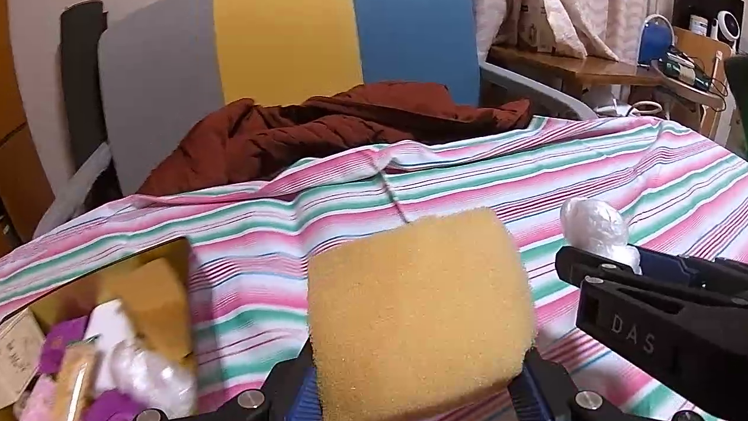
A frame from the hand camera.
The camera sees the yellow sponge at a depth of 9 centimeters.
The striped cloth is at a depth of 45 centimeters.
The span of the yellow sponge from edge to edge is 6 centimeters.
